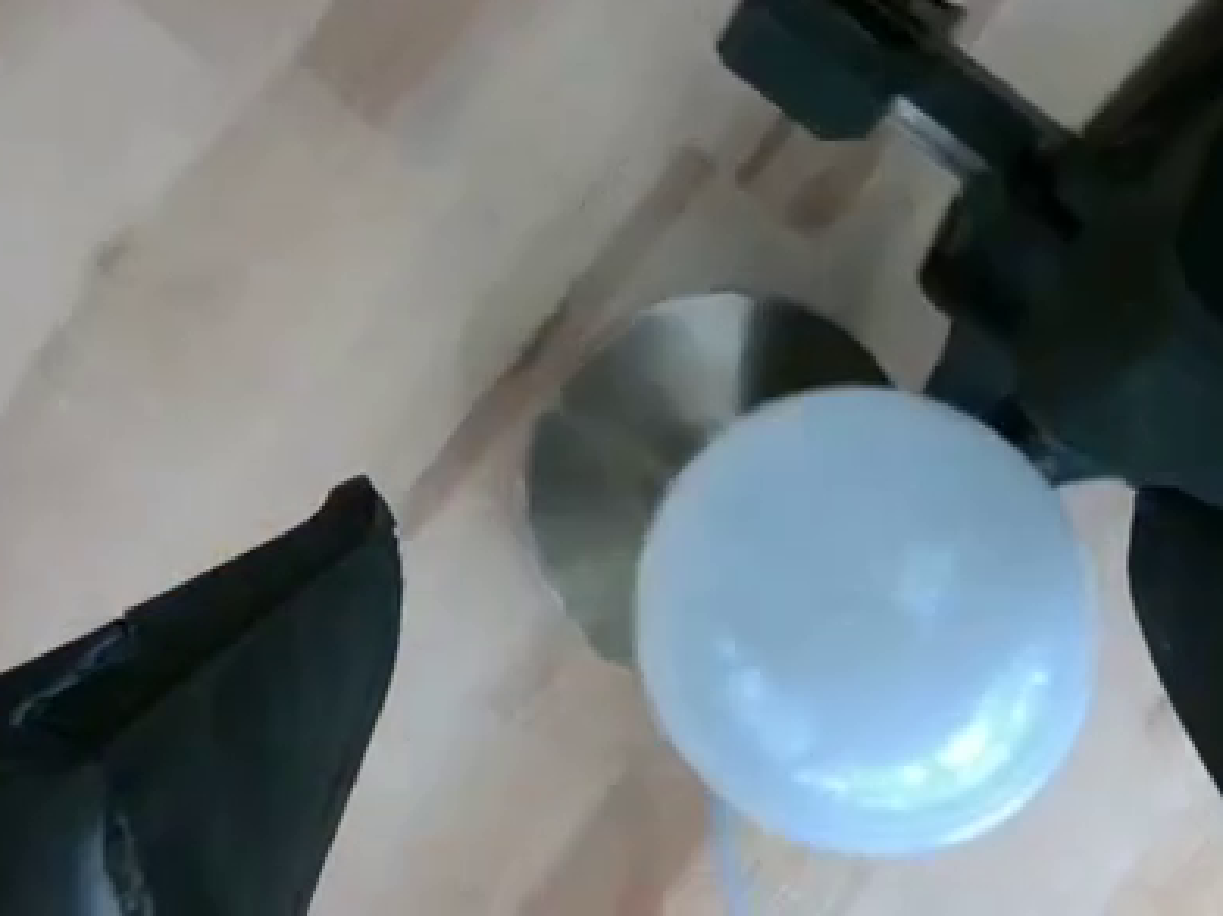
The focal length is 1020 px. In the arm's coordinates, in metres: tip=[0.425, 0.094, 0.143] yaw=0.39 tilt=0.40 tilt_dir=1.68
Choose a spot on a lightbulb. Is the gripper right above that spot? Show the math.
Lightbulb: pixel (864, 611)
Going straight down, the gripper lands at: (646, 446)
Gap right in the image ≈ 0.020 m
Gap up in the image ≈ -0.016 m
Image right, in the arm's axes = (cos(yaw), sin(yaw)) = (cos(0.39), sin(0.39)) = (0.925, 0.380)
Image up, in the arm's axes = (-sin(yaw), cos(yaw)) = (-0.380, 0.925)
Move = gap right × image right + gap up × image up = 0.020 × (0.925, 0.380) + (-0.016) × (-0.380, 0.925) = (0.025, -0.007) m
New position = tip + move = (0.425, 0.094) + (0.025, -0.007) = (0.450, 0.087) m
Length of the move = √(0.025² + (-0.007)²) = 0.026 m
Lined up (within 0.02 m)? 0.026 ≥ 0.02, so no
